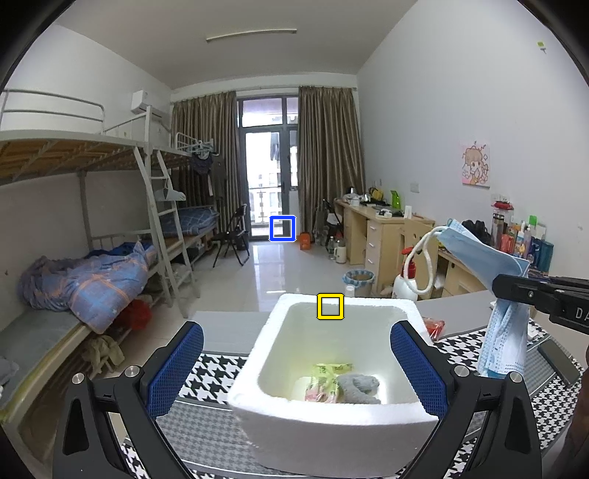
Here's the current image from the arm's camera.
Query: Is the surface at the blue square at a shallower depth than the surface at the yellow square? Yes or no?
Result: no
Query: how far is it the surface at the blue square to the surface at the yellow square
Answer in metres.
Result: Estimated: 3.81 m.
